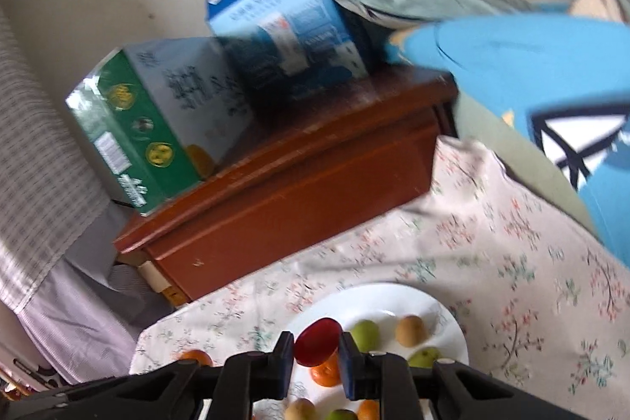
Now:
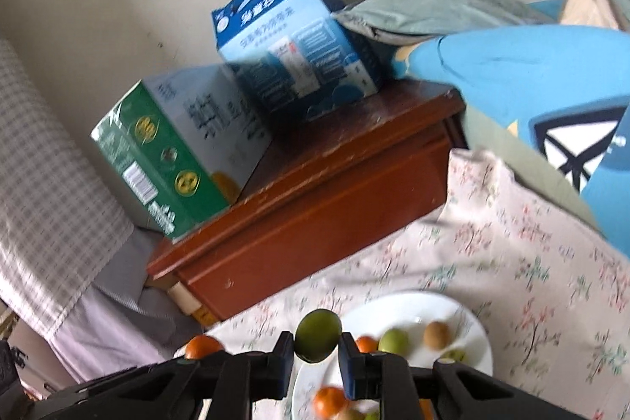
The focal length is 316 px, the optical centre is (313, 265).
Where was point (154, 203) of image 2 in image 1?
[124, 174]
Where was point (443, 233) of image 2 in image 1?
[424, 223]
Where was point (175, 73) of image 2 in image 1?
[158, 42]
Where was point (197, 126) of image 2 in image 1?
[176, 97]
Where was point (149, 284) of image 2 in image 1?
[120, 260]
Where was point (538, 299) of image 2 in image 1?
[522, 301]
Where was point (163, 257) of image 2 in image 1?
[132, 230]
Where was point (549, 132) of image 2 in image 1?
[547, 125]
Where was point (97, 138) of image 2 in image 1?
[73, 104]
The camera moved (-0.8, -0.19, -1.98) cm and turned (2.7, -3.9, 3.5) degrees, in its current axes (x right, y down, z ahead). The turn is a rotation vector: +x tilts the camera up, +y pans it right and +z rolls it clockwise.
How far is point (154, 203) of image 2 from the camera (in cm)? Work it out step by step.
In image 1: (124, 174)
Lens distortion: too large to triangulate
Estimated depth ~ 38.0 cm
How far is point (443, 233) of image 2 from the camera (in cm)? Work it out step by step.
In image 1: (424, 223)
Lens distortion: too large to triangulate
Estimated depth ~ 38.6 cm
